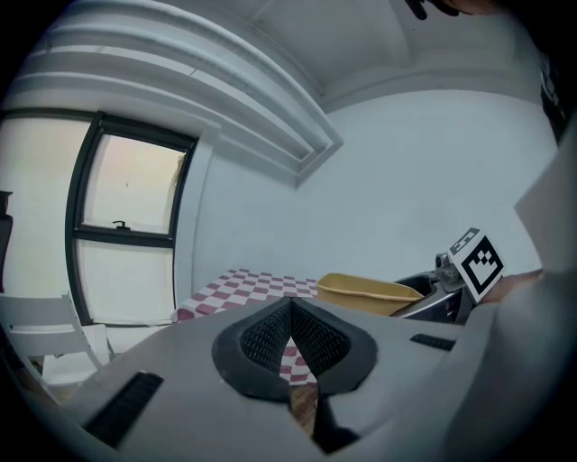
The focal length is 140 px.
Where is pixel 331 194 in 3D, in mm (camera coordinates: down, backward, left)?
(-326, -1168, -371)

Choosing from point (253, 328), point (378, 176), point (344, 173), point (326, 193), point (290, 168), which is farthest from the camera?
point (290, 168)

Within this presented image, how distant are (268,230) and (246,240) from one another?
0.24 meters

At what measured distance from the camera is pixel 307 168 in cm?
138.5

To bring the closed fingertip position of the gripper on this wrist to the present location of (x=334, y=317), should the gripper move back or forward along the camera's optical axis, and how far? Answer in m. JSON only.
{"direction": "back", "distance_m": 0.040}

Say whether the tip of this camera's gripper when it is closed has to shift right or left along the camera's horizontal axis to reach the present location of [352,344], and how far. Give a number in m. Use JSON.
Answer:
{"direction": "right", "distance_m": 0.018}

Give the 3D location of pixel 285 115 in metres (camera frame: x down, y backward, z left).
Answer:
(-0.895, -0.865, 0.035)

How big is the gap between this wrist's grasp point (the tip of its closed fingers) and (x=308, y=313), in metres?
0.03

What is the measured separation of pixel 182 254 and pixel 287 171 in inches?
46.96

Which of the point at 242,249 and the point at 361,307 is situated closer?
the point at 361,307

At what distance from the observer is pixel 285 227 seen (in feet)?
4.66

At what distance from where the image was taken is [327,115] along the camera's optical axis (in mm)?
1249

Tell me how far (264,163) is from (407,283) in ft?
4.17

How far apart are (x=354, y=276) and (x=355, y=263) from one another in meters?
0.81

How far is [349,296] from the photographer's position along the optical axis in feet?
0.55

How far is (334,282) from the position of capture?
0.894ft

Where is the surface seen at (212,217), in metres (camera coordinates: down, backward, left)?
(-0.099, -0.893, 0.554)

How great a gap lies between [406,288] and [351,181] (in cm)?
103.5

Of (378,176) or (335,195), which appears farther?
(335,195)

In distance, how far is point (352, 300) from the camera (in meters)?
0.17

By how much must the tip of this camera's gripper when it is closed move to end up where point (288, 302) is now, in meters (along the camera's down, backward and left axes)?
(0.001, 0.015, 0.009)

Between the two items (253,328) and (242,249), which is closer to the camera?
(253,328)

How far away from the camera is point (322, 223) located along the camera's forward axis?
120.4 centimetres

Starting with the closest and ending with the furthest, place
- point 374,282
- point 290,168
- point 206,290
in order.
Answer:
point 374,282
point 206,290
point 290,168

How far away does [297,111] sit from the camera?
1.04 m

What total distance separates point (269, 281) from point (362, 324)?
35.41 inches

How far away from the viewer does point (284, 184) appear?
134.9 centimetres
